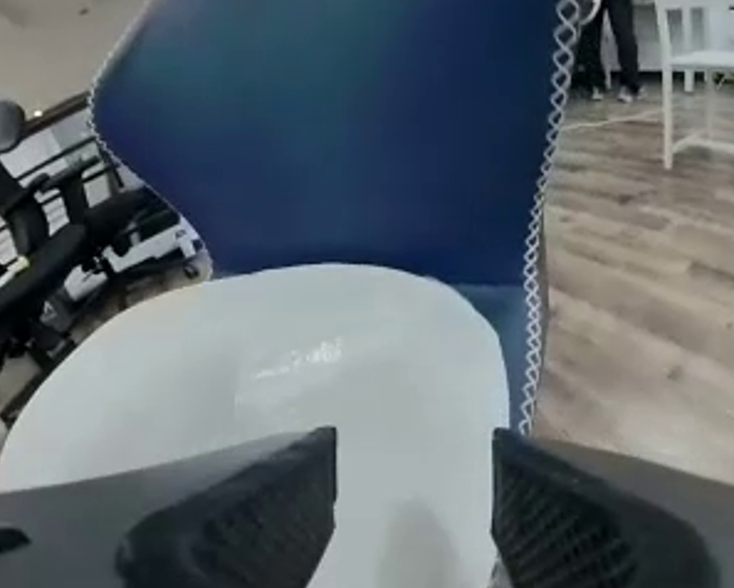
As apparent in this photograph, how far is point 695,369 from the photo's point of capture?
50.9 cm

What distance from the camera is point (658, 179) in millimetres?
1031

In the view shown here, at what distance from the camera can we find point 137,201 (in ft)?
4.318

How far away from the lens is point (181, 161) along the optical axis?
0.325 metres

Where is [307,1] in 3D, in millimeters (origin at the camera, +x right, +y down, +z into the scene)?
(-47, -200, 213)

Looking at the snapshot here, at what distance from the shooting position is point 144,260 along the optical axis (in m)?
1.696

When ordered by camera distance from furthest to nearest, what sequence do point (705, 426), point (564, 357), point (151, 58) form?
point (564, 357)
point (705, 426)
point (151, 58)

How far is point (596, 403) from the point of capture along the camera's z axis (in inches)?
21.89

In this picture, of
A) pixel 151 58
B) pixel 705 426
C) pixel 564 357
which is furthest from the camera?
pixel 564 357

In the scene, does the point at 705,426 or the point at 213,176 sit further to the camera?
the point at 705,426

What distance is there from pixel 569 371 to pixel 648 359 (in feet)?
0.496

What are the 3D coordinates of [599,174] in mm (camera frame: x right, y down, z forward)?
(881, -445, 1202)

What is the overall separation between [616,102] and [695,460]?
2467mm

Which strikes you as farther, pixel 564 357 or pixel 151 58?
pixel 564 357

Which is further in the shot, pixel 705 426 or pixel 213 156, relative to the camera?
pixel 705 426

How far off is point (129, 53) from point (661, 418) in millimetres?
848

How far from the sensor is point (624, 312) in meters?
0.676

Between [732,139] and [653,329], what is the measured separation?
4.383 feet

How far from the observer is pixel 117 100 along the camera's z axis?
1.003 feet

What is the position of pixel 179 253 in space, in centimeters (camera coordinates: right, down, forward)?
(-95.7, -19.0, 182.6)

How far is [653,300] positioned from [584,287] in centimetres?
16.0

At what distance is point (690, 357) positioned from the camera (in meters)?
0.530

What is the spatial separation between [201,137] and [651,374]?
0.748m
